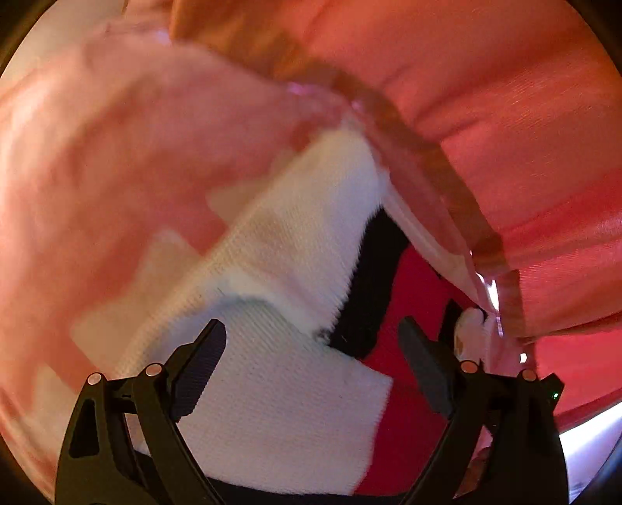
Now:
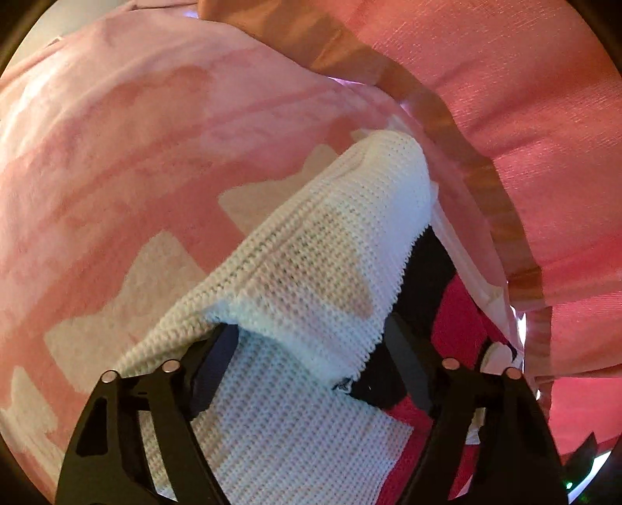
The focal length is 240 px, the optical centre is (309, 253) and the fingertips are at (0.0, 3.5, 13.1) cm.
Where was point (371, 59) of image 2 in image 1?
[324, 67]
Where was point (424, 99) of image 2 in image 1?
[373, 97]
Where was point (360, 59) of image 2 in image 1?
[314, 68]
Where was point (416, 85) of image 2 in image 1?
[364, 86]
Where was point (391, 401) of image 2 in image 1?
[365, 352]
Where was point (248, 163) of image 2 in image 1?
[229, 169]
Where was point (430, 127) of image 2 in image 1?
[380, 121]
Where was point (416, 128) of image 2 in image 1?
[368, 122]
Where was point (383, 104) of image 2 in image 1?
[336, 105]
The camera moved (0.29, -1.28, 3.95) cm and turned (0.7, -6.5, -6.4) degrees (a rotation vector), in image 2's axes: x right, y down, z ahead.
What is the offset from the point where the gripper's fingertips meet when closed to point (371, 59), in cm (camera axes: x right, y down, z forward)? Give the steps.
Match in image 1: (324, 67)
Lens distortion: too large to triangulate
Depth ≈ 18.5 cm
Right of the camera ≈ 6.6 cm
Down from the camera ≈ -20.6 cm
From the fingertips = (right, down, depth) − fingertips = (6.6, -20.6, 18.5) − (0.0, 3.5, 13.1) = (6.6, -24.1, 5.4) cm
Between the fingers? no
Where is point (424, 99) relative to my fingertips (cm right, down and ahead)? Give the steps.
Match in image 1: (373, 97)
Lens distortion: too large to triangulate
Depth ≈ 20.5 cm
Right of the camera ≈ 12.9 cm
Down from the camera ≈ -17.3 cm
From the fingertips = (right, down, depth) − fingertips = (12.9, -17.3, 20.5) − (0.0, 3.5, 13.1) = (12.9, -20.8, 7.4) cm
Between the fingers? no
